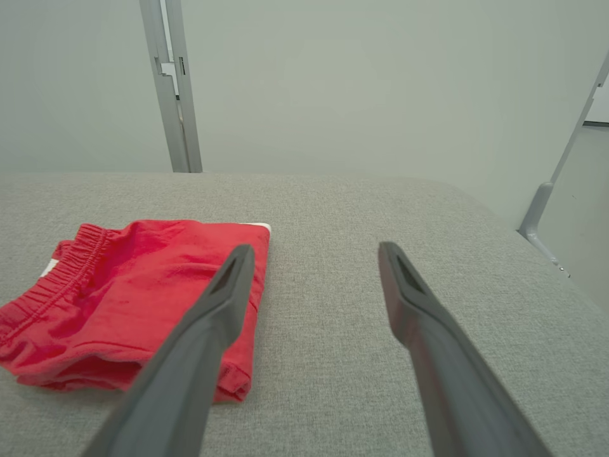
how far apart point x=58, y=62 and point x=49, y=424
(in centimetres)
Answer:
Looks like 77.0 centimetres.
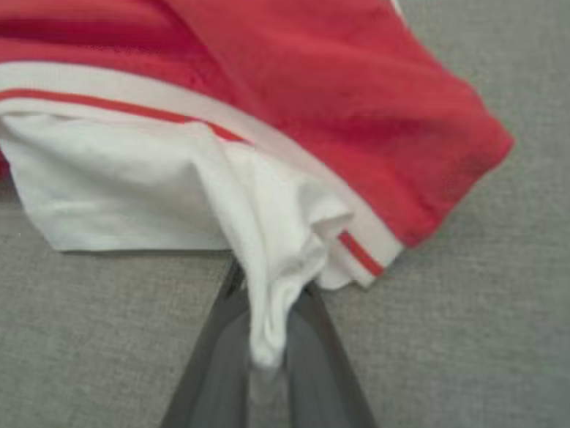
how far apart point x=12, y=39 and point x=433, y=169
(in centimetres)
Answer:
Looks like 13.7 centimetres.
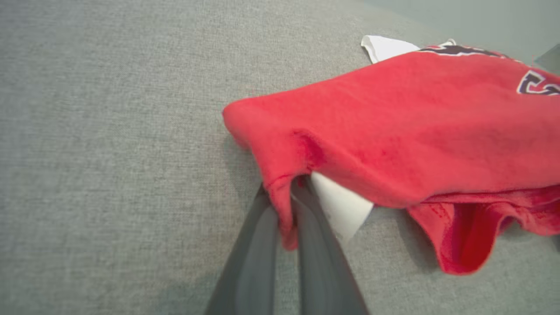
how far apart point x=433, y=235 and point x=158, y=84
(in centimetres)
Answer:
Looks like 17.7 centimetres.
